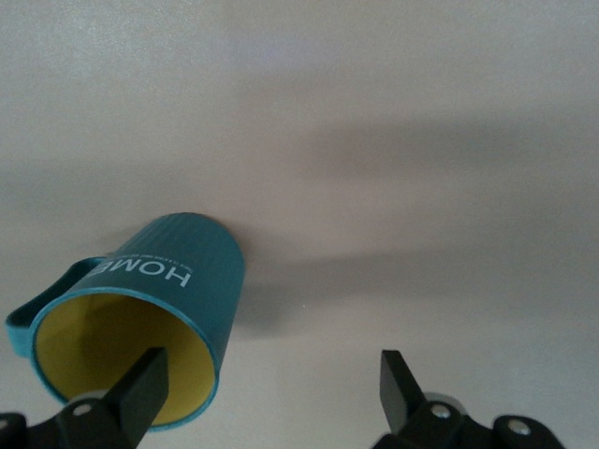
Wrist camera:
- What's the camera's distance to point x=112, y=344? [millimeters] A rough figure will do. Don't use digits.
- Two hundred one millimetres.
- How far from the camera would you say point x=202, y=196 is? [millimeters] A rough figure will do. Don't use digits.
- Two hundred twenty-eight millimetres.
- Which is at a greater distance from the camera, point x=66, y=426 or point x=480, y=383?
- Point x=480, y=383.
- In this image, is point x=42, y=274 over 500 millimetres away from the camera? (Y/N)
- N.
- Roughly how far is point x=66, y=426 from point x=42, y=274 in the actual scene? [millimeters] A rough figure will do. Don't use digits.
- One hundred ninety-two millimetres.
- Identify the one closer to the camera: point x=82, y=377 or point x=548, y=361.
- Point x=82, y=377.
